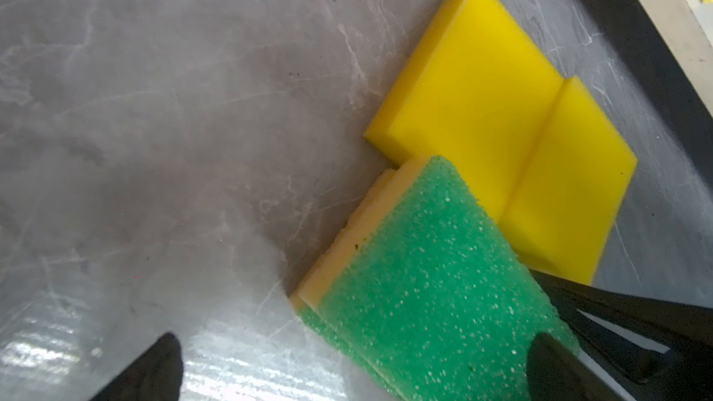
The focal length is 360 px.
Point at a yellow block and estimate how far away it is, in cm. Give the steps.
Position in the image: (555, 223)
Endpoints: (537, 268), (606, 118)
Size in pixels = √((606 − 537)² + (268 − 118)²) = 165 px
True size ≈ 8.6 cm
Distance = focal length × true size / size in pixels = 360 × 8.6 / 165 = 18.8 cm
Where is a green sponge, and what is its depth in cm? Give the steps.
Position in the image: (420, 289)
Endpoints: (392, 390), (512, 251)
Size in pixels = √((512 − 392)² + (390 − 251)²) = 184 px
True size ≈ 6.8 cm
Distance = focal length × true size / size in pixels = 360 × 6.8 / 184 = 13.3 cm
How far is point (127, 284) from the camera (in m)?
0.13
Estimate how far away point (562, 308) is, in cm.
17.4
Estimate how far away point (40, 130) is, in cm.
11.7
